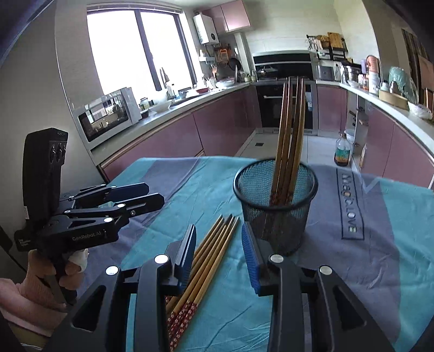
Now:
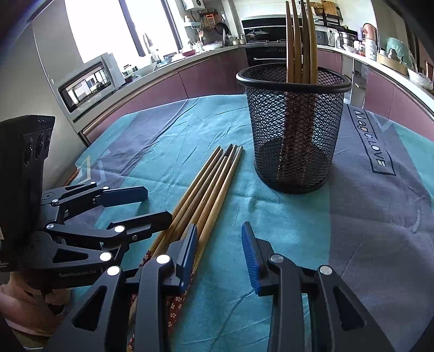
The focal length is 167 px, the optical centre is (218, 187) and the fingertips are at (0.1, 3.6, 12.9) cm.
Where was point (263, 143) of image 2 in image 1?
[252, 219]
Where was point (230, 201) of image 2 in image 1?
[225, 261]
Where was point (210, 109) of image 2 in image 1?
[217, 172]
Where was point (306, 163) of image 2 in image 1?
[281, 237]
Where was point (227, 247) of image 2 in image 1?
[221, 292]
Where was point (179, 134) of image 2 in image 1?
[191, 195]
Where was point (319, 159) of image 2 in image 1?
[292, 233]
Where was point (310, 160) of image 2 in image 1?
[285, 234]
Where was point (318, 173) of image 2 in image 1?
[291, 244]
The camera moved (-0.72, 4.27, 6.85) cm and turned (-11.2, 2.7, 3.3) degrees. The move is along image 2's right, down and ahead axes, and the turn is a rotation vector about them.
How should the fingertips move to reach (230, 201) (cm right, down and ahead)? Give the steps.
In image 1: (225, 261)
Lens distortion: too large to triangulate
Depth by eye ~ 15.0 cm
Right of the camera = (x - centre x) * depth / focal length = (230 - 218) * 15.0 / 167 = 1.1 cm
Down from the camera = (y - centre y) * depth / focal length = (201 - 187) * 15.0 / 167 = 1.3 cm
From the fingertips = (right, down, depth) - fingertips = (1.1, 1.3, 15.0) - (0.1, 3.6, 12.9) = (1.0, -2.3, 2.1) cm
Would the fingertips close on that exact spot? no
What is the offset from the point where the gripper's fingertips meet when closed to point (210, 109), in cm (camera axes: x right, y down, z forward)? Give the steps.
In image 1: (217, 172)
Lens distortion: too large to triangulate
Depth by eye ~ 28.7 cm
Right of the camera ~ -1.6 cm
Down from the camera ~ -14.6 cm
From the fingertips = (right, down, depth) - fingertips = (-1.6, -14.6, 28.7) - (0.1, 3.6, 12.9) = (-1.7, -18.2, 15.8) cm
Would the fingertips close on that exact spot? no
